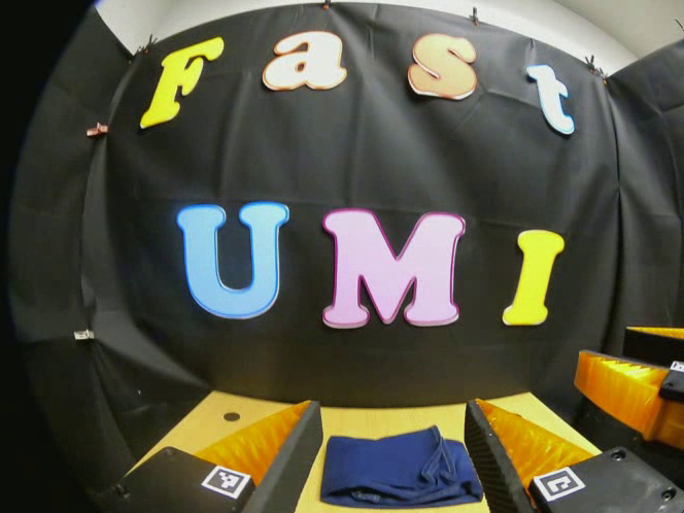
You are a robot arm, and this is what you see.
Q1. In this picture, how far from the camera is the spot at pixel (x=381, y=401)? Tell me briefly.
A1. Somewhere near 725 mm.

Q2. what depth is the spot at pixel (x=651, y=295) at
Tell me briefly.
A2. Roughly 631 mm.

Q3. So how far away from us is the spot at pixel (x=404, y=82) in this picture? Tell me briefly.
A3. 663 mm from the camera.

Q4. The spot at pixel (x=277, y=369) — depth? Tell me briefly.
A4. 739 mm, roughly.

Q5. Are the camera and the spot at pixel (x=555, y=358) less than 2000 mm apart?
A5. yes

Q6. Tell me the distance from the camera to the spot at pixel (x=210, y=226). Tell me briefly.
A6. Roughly 706 mm.

